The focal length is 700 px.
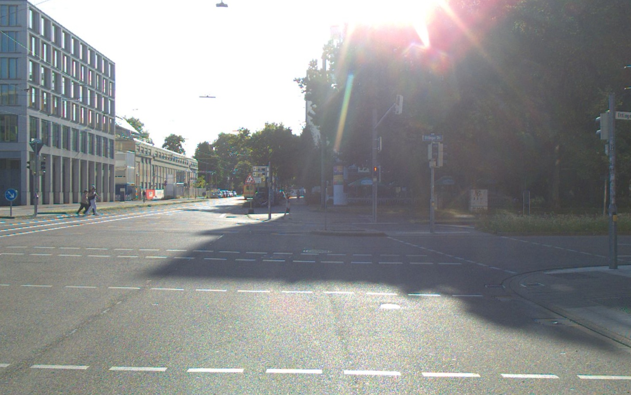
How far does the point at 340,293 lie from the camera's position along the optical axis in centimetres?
1110

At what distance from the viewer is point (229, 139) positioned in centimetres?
7883

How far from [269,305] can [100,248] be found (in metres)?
9.80

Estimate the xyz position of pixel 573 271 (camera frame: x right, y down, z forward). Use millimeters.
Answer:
(5260, 1447, 14145)

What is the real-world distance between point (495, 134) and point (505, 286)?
31.2 metres

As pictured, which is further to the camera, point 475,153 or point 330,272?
point 475,153

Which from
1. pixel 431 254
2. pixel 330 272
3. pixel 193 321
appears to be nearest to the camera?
pixel 193 321

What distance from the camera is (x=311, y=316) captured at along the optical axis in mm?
8968

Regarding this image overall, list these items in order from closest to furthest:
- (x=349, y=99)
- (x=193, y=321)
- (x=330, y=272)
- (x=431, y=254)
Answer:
1. (x=193, y=321)
2. (x=330, y=272)
3. (x=431, y=254)
4. (x=349, y=99)

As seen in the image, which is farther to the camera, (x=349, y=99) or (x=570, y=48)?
(x=349, y=99)

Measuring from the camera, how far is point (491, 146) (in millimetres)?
43836

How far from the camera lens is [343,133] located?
165 feet

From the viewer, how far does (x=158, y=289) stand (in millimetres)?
11158

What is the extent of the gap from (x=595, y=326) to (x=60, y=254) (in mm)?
12396

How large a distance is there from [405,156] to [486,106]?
7863 mm

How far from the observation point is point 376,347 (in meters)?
7.27

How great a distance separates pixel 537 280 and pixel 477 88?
31.5m

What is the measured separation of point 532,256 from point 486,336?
10.2 meters

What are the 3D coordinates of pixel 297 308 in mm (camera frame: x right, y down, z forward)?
(-241, 1461, 9584)

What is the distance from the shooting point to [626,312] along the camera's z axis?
9328mm

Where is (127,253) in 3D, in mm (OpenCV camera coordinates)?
(-4587, 1309, 17037)

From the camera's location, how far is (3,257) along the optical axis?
15749mm

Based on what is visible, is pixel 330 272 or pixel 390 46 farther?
pixel 390 46
